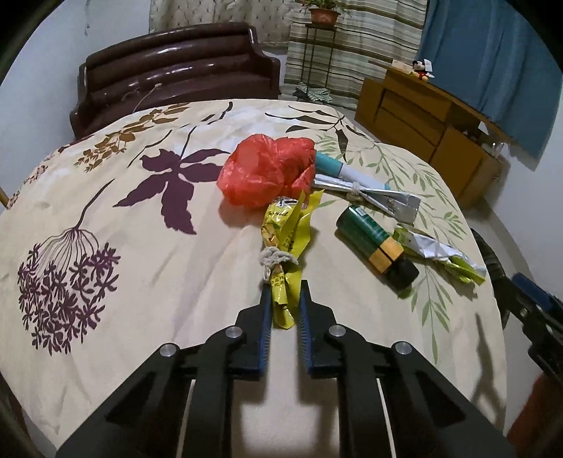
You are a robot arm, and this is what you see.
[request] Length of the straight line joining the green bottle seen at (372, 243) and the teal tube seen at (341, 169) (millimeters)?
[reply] 88 millimeters
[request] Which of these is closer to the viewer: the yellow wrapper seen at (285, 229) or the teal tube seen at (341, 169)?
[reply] the yellow wrapper
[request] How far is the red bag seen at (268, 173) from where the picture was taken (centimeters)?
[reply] 14.1 centimeters
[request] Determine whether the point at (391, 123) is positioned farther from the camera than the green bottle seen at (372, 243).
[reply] yep
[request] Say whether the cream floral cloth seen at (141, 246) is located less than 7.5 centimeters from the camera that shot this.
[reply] nope
